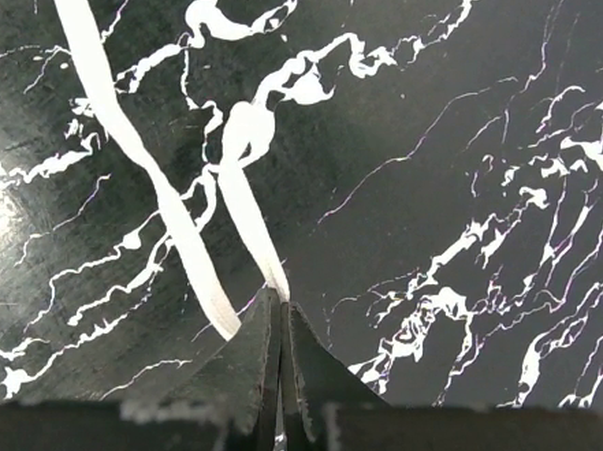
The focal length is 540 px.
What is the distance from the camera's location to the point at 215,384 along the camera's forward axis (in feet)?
0.28

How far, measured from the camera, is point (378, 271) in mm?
263

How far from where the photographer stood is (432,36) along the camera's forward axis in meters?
0.26

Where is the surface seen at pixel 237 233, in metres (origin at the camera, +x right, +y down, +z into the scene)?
(-0.028, 0.003, 0.229)

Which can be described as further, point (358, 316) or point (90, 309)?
point (358, 316)

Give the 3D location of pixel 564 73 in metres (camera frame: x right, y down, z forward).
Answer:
(0.142, -0.082, 0.294)

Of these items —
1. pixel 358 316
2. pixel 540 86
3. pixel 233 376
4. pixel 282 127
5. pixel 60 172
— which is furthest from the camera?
pixel 540 86

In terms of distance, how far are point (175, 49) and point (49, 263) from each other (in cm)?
9.5

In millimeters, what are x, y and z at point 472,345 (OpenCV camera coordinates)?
(95, 67, 298)

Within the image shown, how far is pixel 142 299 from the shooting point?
0.22 metres

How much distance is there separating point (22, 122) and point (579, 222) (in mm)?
295

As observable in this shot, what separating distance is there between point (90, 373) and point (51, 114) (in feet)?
0.34

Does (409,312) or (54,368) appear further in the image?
(409,312)

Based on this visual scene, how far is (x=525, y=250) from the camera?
30.3 cm

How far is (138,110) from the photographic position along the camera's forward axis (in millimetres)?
204

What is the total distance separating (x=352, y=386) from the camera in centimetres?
8.7

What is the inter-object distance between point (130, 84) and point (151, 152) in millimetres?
27

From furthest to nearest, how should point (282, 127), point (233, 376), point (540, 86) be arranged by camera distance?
point (540, 86)
point (282, 127)
point (233, 376)

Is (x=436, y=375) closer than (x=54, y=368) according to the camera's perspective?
No

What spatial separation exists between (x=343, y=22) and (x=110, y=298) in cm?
15.3

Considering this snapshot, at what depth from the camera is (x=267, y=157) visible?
23.0cm

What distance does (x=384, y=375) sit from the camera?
0.28 m

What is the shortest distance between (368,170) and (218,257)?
81 mm
